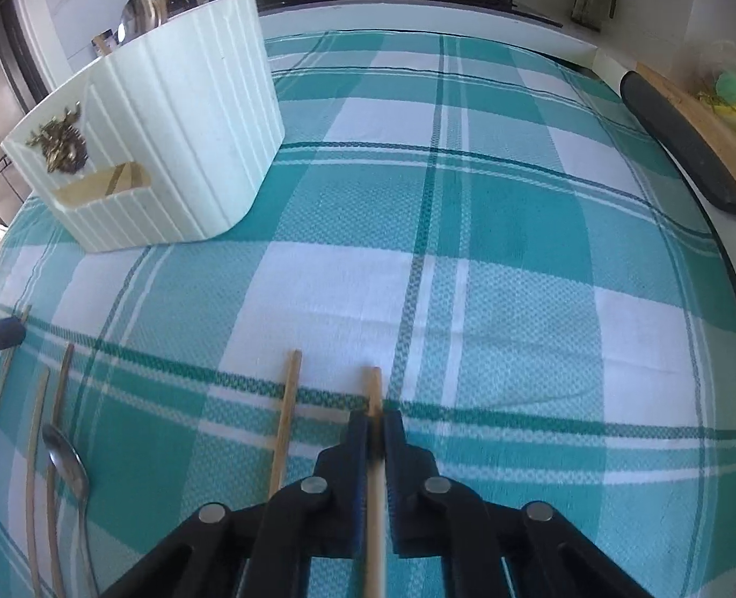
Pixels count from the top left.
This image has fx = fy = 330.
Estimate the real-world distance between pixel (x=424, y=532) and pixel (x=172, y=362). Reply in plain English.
~13.7 centimeters

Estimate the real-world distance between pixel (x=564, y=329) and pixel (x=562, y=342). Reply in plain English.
~0.7 centimeters

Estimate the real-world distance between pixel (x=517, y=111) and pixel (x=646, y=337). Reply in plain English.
~22.4 centimeters

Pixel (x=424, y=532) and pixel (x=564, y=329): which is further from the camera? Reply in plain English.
Pixel (x=564, y=329), I'd say.

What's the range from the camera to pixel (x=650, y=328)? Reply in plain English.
Roughly 13.3 centimeters.

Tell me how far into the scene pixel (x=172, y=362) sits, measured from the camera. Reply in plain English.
I'd estimate 13.9 centimeters.

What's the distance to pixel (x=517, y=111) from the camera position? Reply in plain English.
Looks like 24.5 centimeters.

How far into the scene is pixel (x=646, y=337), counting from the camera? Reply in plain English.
That's 13.0 centimeters.

